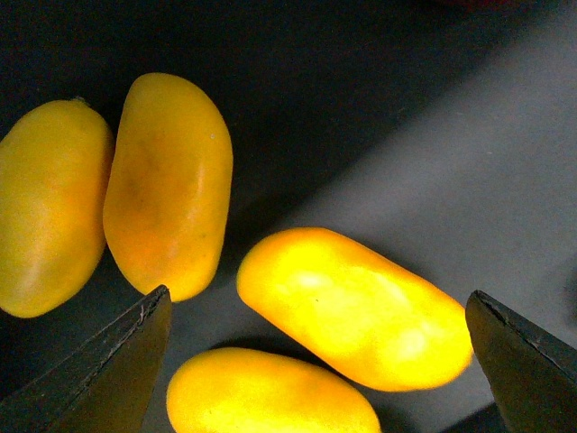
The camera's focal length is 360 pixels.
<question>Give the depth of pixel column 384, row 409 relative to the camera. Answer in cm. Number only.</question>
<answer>20.6</answer>
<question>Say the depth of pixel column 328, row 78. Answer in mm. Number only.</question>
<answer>205</answer>
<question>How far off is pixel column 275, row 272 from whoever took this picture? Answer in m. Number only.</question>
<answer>0.167</answer>
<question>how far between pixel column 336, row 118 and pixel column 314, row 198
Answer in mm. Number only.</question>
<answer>47</answer>
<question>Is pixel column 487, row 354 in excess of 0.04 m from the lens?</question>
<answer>yep</answer>
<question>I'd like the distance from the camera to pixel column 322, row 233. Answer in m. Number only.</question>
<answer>0.176</answer>
